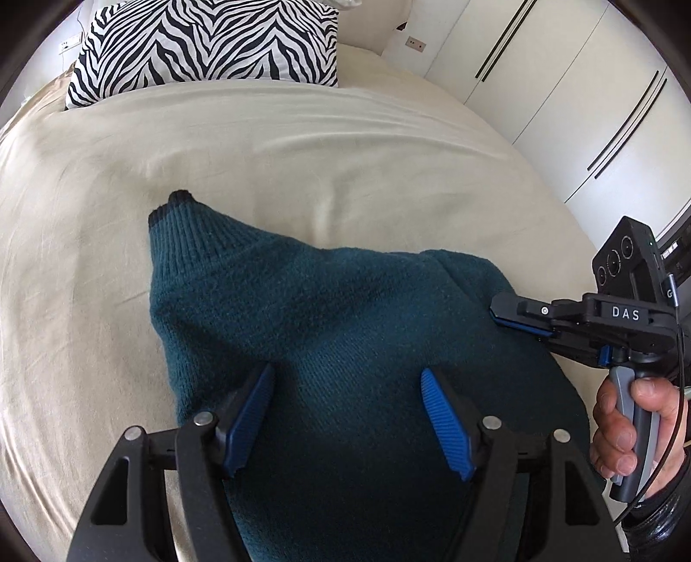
[INFO] farther from camera (the spot at (515, 342) vs the spot at (398, 116)): spot at (398, 116)
[INFO] distant one of the spot at (166, 222), the spot at (281, 177): spot at (281, 177)
[INFO] the spot at (398, 116) ↔ the spot at (515, 342) distance (millimetres): 422
[INFO] d_depth(the spot at (396, 245), the spot at (443, 317)) (millimetres): 65
[INFO] the spot at (443, 317) → the spot at (301, 221) length (millimetres): 115
[INFO] the spot at (301, 221) depth value (millimetres): 180
